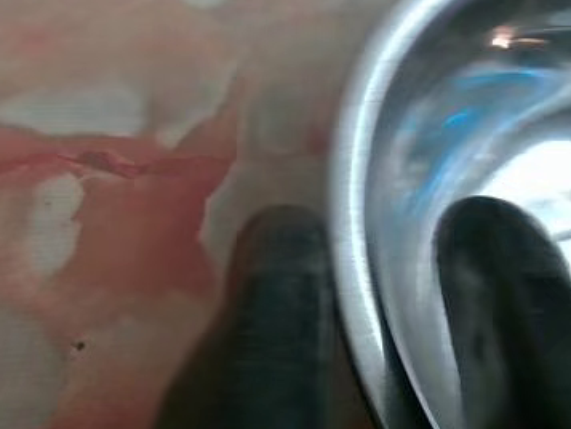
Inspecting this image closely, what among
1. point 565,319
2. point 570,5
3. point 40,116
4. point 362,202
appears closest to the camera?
point 565,319

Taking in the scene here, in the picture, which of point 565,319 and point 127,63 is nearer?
point 565,319

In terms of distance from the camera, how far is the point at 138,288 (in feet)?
0.463

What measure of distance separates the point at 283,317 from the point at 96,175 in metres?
0.096

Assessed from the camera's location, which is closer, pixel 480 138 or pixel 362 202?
pixel 362 202

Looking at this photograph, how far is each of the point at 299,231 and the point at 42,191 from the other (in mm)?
82

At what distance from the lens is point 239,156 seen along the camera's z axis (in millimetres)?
161

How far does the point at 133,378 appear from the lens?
0.131 m

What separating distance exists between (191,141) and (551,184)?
8.9 cm

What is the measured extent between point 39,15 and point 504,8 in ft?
0.392

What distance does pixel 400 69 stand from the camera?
4.69 inches

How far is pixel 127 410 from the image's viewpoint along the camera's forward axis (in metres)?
0.127

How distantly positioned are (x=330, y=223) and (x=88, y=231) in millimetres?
70

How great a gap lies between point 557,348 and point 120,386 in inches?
3.55

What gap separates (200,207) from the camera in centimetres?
15.3

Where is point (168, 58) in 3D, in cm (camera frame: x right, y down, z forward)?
(-3.0, -4.1, 17.5)

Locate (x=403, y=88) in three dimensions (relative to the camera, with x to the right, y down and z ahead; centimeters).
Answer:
(2.3, -2.4, 12.6)

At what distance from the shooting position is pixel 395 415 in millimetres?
83

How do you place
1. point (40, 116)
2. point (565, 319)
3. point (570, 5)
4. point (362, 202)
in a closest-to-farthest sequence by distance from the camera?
point (565, 319) → point (362, 202) → point (570, 5) → point (40, 116)

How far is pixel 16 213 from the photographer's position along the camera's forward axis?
14.7 centimetres

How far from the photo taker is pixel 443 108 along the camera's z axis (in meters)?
0.142

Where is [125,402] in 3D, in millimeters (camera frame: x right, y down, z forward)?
(-30, 36, 128)

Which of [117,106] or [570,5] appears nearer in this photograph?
[570,5]
